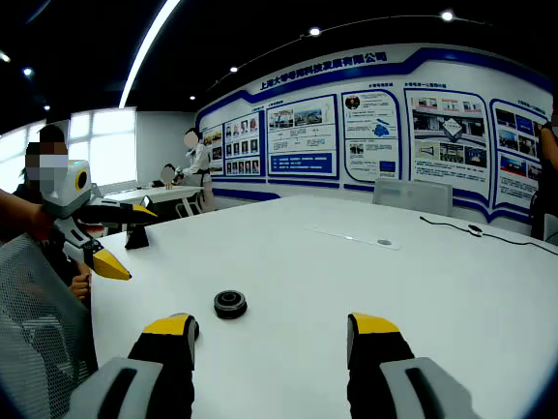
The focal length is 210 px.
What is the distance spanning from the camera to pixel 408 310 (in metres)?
0.219

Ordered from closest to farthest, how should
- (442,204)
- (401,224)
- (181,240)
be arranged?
(181,240) → (401,224) → (442,204)

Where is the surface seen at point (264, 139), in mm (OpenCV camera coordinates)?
(-215, -1069, 3005)

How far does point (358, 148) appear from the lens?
2.110 m

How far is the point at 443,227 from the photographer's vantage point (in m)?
0.586

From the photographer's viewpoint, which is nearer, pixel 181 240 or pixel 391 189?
pixel 181 240

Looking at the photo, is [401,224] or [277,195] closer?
[401,224]

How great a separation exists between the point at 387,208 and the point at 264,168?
240.9cm

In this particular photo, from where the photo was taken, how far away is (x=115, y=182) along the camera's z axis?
3.134 meters

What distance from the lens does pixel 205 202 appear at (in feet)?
7.873

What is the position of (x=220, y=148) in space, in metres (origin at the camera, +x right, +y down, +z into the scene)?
(-1.146, -1.209, 3.784)

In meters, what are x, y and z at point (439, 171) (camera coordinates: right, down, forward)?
(1.592, -0.399, 1.544)

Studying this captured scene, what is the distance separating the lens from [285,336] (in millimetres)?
199

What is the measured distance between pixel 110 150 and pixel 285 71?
3570 millimetres

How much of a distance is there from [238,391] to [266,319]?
0.356ft

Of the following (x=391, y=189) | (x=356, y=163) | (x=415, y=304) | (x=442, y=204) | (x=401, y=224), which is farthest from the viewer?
(x=356, y=163)

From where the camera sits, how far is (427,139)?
155.8 cm

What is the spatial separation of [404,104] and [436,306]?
7.075 ft

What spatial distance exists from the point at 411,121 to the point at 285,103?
169.2cm

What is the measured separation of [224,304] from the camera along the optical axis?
9.04 inches

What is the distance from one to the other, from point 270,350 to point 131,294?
24.4 centimetres

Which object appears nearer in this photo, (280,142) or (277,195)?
(280,142)

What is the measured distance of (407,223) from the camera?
2.164 ft
